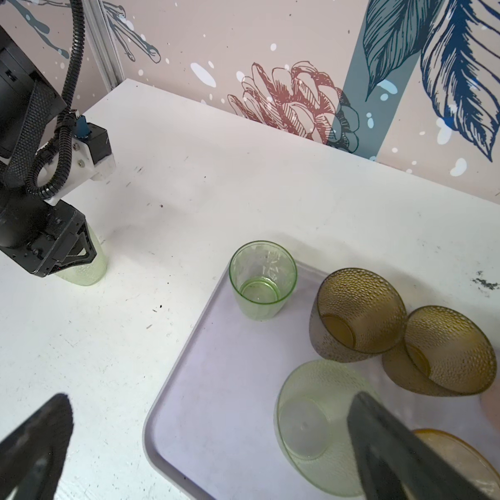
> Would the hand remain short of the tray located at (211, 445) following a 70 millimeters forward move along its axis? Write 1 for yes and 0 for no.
1
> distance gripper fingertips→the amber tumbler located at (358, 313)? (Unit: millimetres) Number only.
278
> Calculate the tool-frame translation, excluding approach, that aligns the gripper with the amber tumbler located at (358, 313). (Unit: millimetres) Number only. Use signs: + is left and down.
(-169, 119)
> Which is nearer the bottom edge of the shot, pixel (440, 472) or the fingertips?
pixel (440, 472)
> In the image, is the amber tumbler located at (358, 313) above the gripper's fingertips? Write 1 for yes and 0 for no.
1
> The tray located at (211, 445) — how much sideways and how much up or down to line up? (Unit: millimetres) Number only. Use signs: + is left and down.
(-2, 222)
